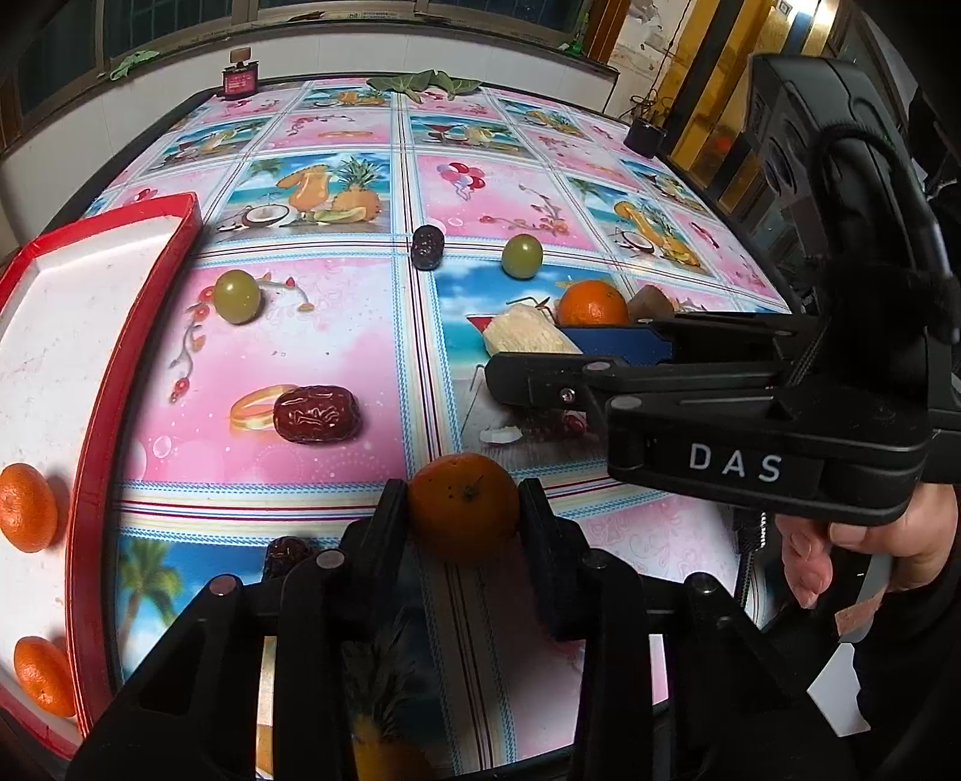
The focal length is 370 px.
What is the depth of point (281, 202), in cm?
21.1
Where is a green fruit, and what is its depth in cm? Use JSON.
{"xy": [522, 256], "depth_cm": 19.1}
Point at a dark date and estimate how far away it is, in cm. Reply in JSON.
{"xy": [315, 413], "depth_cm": 12.0}
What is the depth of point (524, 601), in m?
0.117
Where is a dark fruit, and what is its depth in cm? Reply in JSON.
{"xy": [428, 237], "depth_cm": 18.6}
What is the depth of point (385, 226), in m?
0.211
